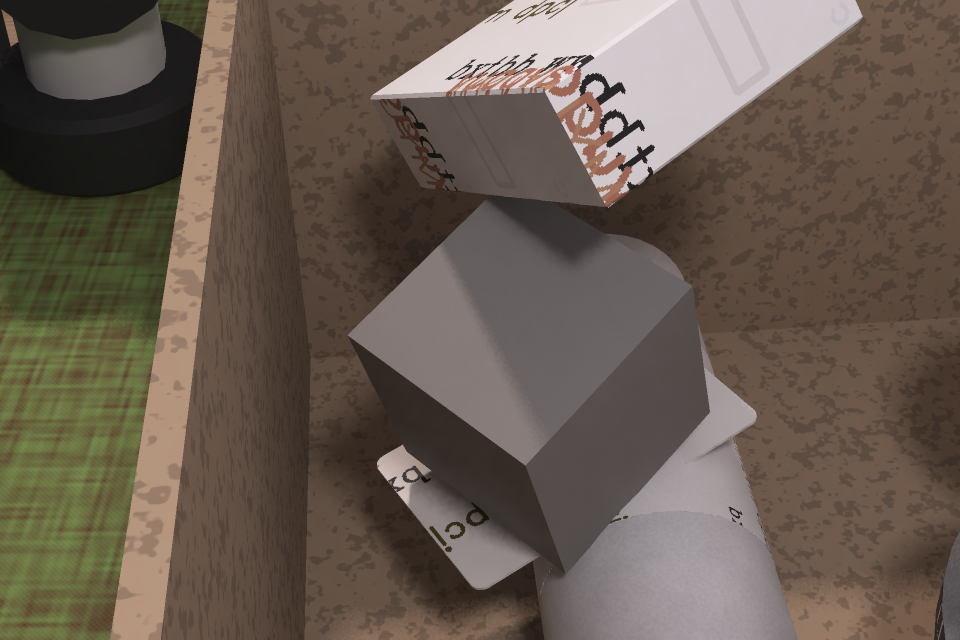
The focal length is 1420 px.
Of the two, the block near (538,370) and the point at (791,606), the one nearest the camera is the block near (538,370).
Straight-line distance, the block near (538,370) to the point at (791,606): 5 inches.
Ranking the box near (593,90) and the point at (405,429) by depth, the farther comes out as the point at (405,429).
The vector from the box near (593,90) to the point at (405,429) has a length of 4 inches.
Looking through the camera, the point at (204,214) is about 10 inches away.
